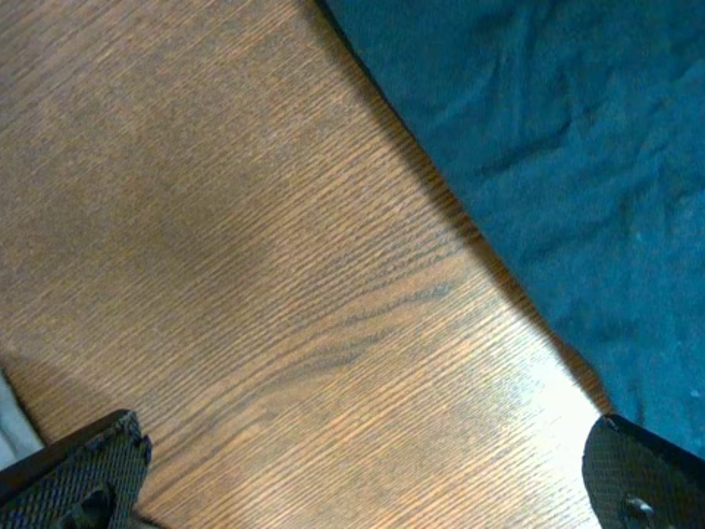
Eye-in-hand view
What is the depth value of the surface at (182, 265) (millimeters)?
213 millimeters
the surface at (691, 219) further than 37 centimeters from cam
No
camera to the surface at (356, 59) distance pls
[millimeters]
205 millimeters
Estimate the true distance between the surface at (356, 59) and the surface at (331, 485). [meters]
0.189 meters
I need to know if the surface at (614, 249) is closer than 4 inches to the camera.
No
